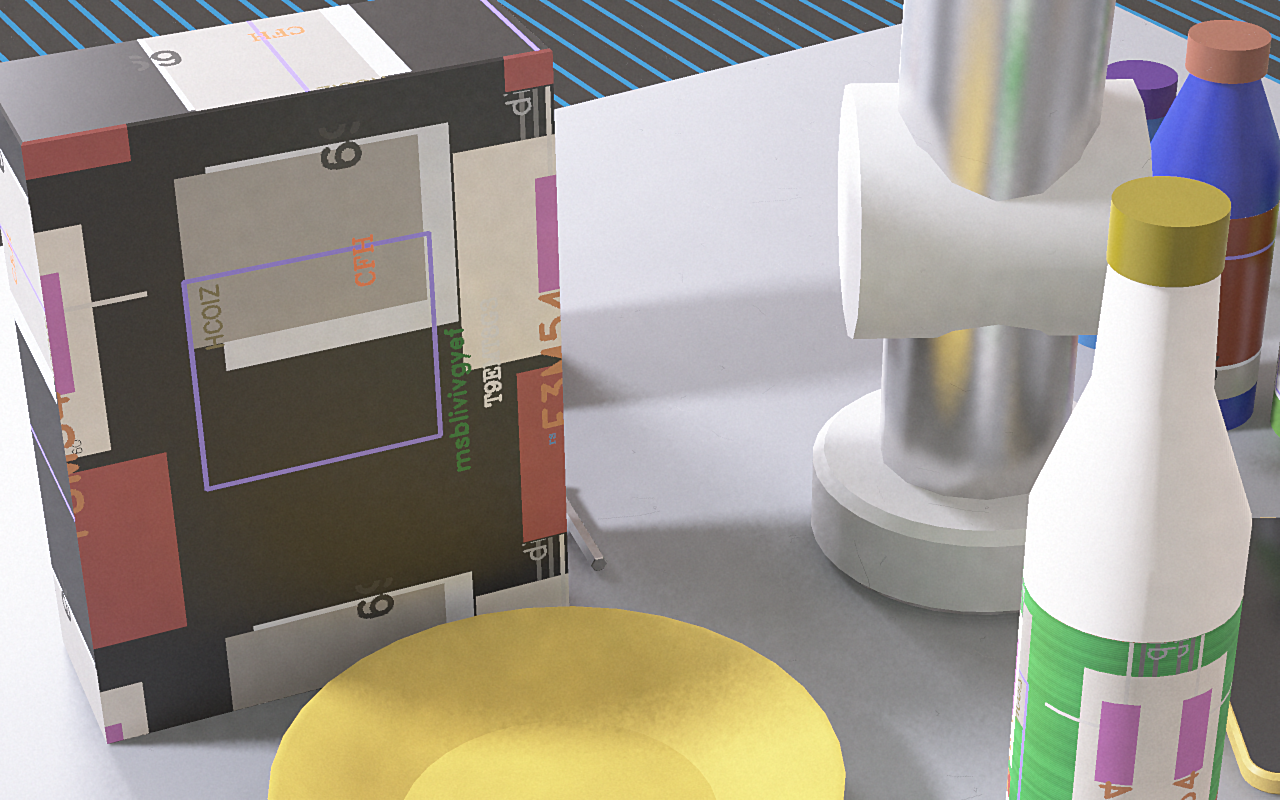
1. Measured from the camera, is the bottle located at (x=1137, y=531) farther than the box located at (x=287, y=343)?
No.
2. How far from the camera would you say pixel (x=16, y=655) is, in cm? Leave out the unit.
88.4
3. Which would the camera see as farther away: pixel (x=1276, y=269) or pixel (x=203, y=547)?
pixel (x=1276, y=269)
4. Guess how far pixel (x=628, y=674) is from the lens. Measure in cm. Leave out the unit.
85.0
5. Report the depth value at pixel (x=461, y=672). Measure in cm. Leave out the unit.
84.8
